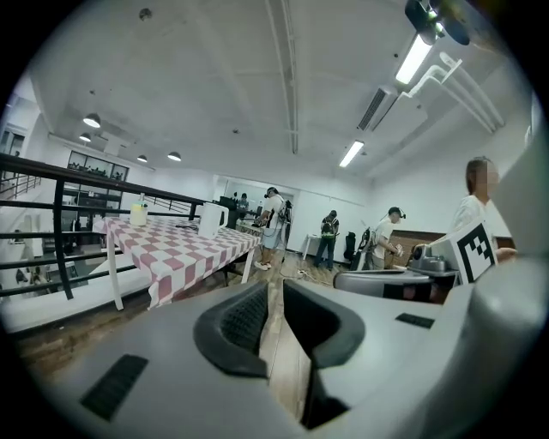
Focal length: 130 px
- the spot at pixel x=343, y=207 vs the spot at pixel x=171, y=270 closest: the spot at pixel x=171, y=270
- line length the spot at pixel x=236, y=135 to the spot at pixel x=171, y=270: 4.96 metres
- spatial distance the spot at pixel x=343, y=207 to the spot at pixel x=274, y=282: 3.34 metres
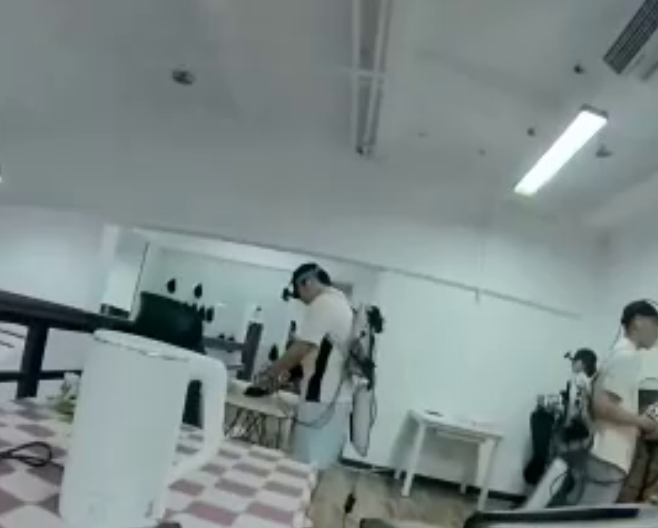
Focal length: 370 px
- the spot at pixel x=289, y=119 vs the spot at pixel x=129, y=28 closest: the spot at pixel x=129, y=28
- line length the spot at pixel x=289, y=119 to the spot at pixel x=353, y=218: 1.30 metres
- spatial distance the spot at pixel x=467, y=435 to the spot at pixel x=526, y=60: 3.15 metres
